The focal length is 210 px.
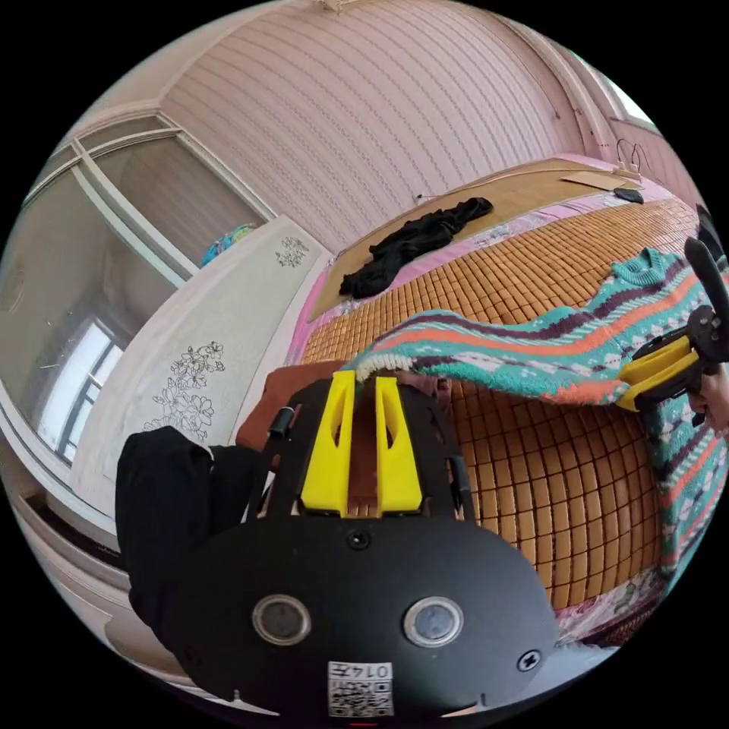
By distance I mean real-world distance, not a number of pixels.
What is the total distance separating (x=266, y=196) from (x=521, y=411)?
7.772 ft

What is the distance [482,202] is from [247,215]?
6.278ft

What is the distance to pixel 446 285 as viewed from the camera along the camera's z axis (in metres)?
0.67

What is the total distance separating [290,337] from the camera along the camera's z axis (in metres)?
1.15

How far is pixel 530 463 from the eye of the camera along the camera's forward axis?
0.28 meters

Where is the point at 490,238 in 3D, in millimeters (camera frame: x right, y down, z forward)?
(500, -540, 683)

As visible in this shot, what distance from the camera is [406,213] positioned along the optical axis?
1.48 m

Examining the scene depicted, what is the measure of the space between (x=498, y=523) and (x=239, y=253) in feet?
5.24

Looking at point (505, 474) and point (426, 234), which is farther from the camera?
point (426, 234)

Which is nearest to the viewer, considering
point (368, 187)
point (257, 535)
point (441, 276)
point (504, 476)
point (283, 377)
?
point (257, 535)

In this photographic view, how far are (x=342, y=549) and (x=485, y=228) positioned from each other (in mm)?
1115

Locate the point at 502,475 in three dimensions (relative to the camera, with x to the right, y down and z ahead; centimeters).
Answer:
(22.9, 17.7, 29.5)

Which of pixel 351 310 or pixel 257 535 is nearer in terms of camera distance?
pixel 257 535

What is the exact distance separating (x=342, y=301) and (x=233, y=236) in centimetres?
115.5

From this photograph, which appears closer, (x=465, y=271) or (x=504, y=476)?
(x=504, y=476)

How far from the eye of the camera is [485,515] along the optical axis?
273 millimetres

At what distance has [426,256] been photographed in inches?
34.33

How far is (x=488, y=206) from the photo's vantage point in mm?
813

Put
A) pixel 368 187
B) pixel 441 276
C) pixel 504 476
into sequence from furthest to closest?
pixel 368 187, pixel 441 276, pixel 504 476

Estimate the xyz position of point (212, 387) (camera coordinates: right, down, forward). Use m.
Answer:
(-0.616, 0.065, 0.720)

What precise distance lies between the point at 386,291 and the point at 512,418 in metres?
0.73

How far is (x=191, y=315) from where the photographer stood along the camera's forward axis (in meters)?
0.73

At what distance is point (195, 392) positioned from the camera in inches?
25.86
